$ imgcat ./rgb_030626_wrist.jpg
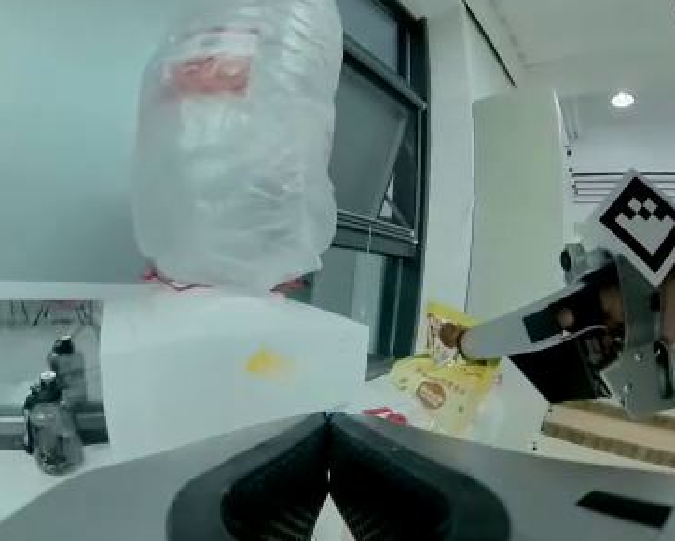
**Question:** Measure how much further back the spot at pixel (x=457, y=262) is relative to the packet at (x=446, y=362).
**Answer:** 52.3 inches

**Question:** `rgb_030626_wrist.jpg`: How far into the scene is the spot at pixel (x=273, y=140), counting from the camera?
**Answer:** 11.3 inches

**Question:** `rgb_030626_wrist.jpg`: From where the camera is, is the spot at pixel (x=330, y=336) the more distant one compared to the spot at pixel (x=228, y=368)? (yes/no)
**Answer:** yes

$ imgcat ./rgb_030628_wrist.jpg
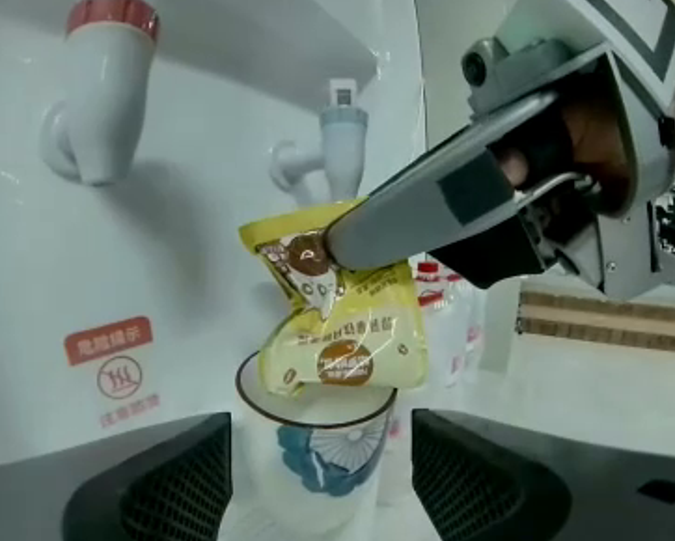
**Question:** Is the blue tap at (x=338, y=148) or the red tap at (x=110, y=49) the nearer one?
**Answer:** the red tap

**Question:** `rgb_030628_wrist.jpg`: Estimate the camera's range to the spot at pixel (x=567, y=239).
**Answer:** 4.3 inches

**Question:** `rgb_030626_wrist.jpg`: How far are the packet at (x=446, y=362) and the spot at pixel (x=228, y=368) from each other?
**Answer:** 7.9 inches

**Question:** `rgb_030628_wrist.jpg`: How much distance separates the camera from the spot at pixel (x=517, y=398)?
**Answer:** 43.2 inches

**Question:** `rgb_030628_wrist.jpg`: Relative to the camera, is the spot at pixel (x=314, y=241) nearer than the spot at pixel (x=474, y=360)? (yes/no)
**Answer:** yes

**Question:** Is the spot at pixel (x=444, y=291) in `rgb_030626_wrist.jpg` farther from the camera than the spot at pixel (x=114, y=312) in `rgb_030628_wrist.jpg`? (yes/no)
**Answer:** yes

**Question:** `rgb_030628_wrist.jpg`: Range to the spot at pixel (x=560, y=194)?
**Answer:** 4.5 inches

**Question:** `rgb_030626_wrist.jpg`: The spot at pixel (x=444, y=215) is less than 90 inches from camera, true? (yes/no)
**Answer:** yes

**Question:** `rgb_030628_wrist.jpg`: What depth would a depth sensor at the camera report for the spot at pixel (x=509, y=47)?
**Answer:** 4.1 inches

